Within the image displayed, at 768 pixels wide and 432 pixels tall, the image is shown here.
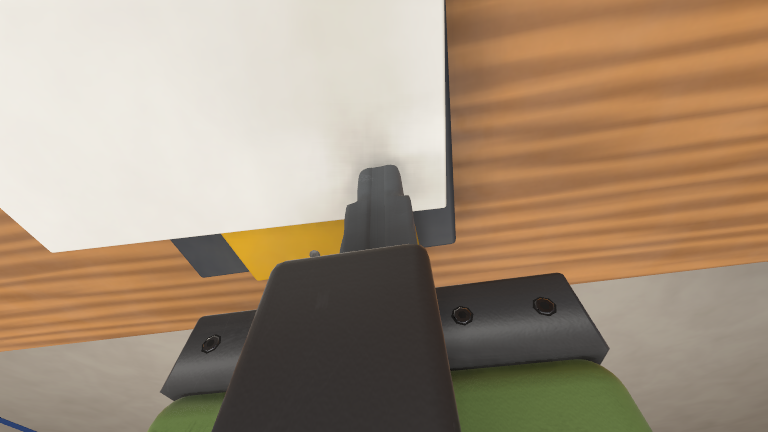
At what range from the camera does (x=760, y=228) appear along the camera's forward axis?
0.938 ft

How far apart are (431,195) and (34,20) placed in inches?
7.90

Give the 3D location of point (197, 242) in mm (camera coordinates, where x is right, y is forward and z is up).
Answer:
(-145, 229, -21)

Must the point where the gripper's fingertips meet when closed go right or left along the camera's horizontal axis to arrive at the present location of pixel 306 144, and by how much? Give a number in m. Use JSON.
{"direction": "left", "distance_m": 0.042}

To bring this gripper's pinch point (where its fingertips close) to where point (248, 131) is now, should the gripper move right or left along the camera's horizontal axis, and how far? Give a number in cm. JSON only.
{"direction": "left", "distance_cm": 7.2}

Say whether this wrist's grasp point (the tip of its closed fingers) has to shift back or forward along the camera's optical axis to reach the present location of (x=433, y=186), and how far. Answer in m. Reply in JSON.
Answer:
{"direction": "forward", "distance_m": 0.022}

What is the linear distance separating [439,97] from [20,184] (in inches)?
9.79

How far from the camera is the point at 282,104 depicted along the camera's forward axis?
14.9cm

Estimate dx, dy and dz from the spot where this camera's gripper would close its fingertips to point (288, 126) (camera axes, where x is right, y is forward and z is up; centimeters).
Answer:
(-5.0, -0.2, 3.3)

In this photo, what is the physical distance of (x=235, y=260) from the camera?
9.52 inches

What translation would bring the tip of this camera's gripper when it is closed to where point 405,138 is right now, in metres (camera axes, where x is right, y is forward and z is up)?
(0.012, 0.003, 0.028)

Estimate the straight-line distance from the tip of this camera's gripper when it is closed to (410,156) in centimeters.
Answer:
2.6

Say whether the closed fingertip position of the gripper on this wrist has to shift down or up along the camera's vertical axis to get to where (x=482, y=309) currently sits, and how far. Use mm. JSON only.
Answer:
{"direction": "down", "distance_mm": 36}

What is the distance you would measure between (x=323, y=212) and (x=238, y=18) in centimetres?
10.7

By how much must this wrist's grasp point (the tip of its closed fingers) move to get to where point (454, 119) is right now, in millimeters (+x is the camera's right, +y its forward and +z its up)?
(53, 61, 57)

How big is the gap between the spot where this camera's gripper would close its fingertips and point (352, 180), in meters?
0.03

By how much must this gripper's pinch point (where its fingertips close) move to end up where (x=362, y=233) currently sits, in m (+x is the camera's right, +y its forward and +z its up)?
(-0.007, -0.048, -0.021)

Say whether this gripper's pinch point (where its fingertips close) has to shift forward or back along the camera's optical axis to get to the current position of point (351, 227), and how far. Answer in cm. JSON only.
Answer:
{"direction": "back", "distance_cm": 4.4}

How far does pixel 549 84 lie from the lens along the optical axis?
0.20 metres

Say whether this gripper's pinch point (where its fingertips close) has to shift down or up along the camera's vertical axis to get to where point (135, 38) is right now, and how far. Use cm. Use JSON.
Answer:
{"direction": "up", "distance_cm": 6.4}
